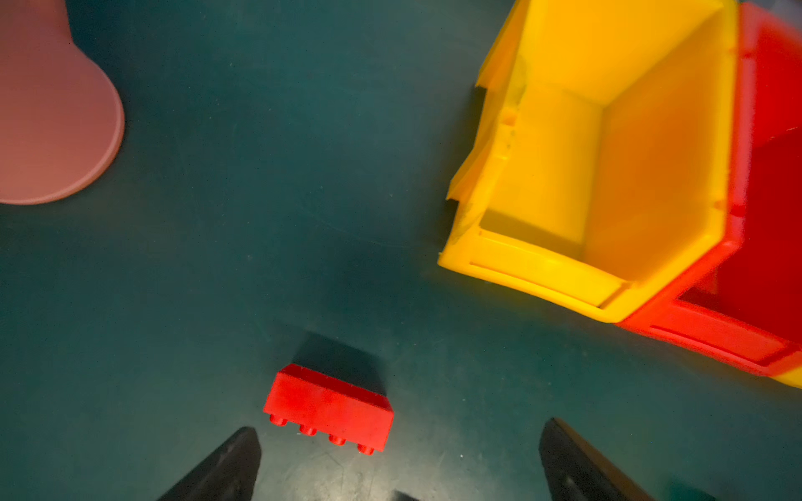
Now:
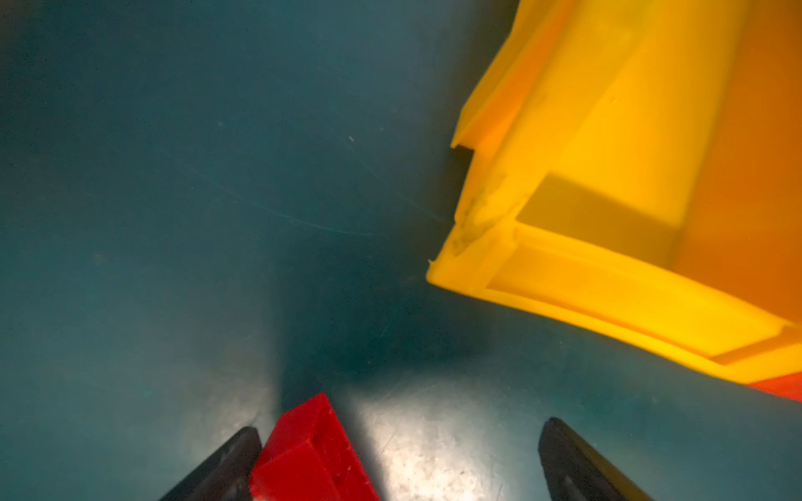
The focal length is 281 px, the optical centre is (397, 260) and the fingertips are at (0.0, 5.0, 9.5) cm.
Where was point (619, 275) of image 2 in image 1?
[533, 253]
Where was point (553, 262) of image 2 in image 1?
[501, 249]
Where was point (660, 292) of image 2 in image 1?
[555, 262]
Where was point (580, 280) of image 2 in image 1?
[516, 259]
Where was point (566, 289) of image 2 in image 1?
[509, 265]
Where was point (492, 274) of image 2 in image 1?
[470, 255]
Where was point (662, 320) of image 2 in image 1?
[562, 279]
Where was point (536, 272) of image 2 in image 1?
[493, 255]
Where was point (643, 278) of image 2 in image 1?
[545, 254]
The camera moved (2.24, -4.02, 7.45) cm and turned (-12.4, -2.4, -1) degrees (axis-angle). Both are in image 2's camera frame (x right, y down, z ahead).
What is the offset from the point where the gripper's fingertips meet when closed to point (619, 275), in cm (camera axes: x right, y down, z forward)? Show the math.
Same point in image 1: (533, 253)
Lens distortion: small
Without the rotation = (533, 253) rotated by (12.4, 2.4, 1) degrees = (553, 193)
Parallax in y = 193 - 275 = -82 px
Pixels from centre = 193 - 260 = -67 px
Depth = (focal length * move down - pixels from centre * move ahead) / parallax = (281 * (-4.02) - (-67) * 7.45) / (-82) = (-1129.62 - (-499.15)) / (-82) = -630.47 / (-82) = 7.7 cm
Right of the camera = (x - centre x) * depth / focal length = (619 - 397) * 7.7 / 281 = 6.1 cm
Down from the camera = (y - centre y) * depth / focal length = (275 - 260) * 7.7 / 281 = 0.4 cm
From the fingertips = (right, down, depth) - fingertips = (6.1, 0.4, 7.7) - (0.0, 5.0, 9.5) = (6.1, -4.6, -1.8) cm
Is that point where the fingertips would close? no
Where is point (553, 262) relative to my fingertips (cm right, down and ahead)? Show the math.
Same point in image 1: (501, 249)
Lens distortion: small
Without the rotation = (501, 249) rotated by (12.4, 2.4, 1) degrees = (519, 188)
Parallax in y = 188 - 262 = -74 px
Pixels from centre = 188 - 260 = -72 px
Depth = (focal length * move down - pixels from centre * move ahead) / parallax = (281 * (-4.02) - (-72) * 7.45) / (-74) = (-1129.62 - (-536.4)) / (-74) = -593.22 / (-74) = 8.0 cm
Right of the camera = (x - centre x) * depth / focal length = (553 - 397) * 8.0 / 281 = 4.4 cm
Down from the camera = (y - centre y) * depth / focal length = (262 - 260) * 8.0 / 281 = 0.1 cm
From the fingertips = (right, down, depth) - fingertips = (4.4, 0.1, 8.0) - (0.0, 5.0, 9.5) = (4.4, -4.9, -1.5) cm
Is that point where the fingertips would close? no
